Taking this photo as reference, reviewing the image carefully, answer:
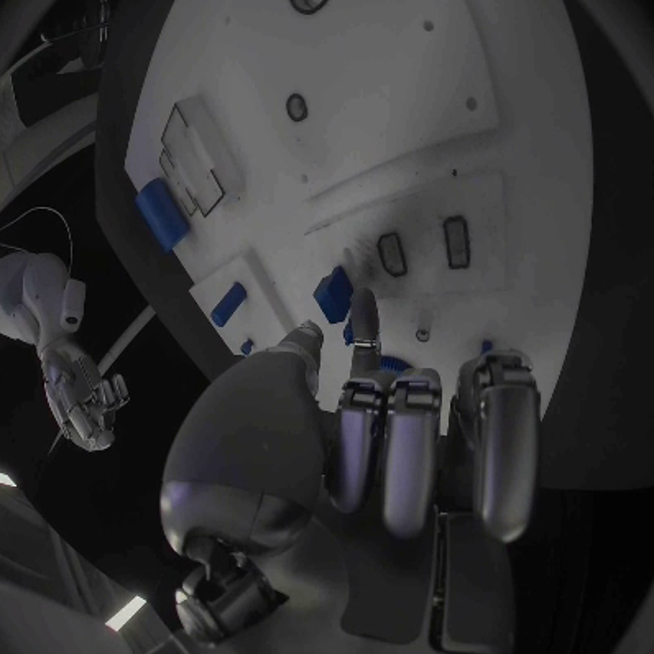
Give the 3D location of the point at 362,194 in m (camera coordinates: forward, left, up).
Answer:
(0.121, -0.020, 0.062)

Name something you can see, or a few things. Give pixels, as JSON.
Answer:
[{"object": "small blue peg", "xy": [347, 331]}]

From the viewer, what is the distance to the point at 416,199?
100 mm

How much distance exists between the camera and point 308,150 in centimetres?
11.0

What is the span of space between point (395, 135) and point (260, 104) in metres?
0.080

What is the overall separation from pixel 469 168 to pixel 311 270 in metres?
0.122

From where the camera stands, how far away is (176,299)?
1.213ft

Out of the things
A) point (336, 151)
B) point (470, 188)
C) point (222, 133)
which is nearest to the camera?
point (470, 188)

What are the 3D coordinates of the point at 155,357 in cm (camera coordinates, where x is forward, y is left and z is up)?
(113.9, 107.2, -13.3)

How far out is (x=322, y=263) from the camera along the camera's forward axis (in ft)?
0.504

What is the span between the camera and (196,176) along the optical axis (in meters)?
0.140

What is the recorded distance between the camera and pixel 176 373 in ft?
3.990

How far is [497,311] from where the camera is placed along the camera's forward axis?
0.117 m

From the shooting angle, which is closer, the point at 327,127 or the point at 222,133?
the point at 327,127

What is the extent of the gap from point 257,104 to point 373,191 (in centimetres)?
8.4

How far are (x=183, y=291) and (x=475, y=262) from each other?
1.304ft

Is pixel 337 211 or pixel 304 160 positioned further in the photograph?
pixel 337 211

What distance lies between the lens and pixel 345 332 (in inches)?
6.96
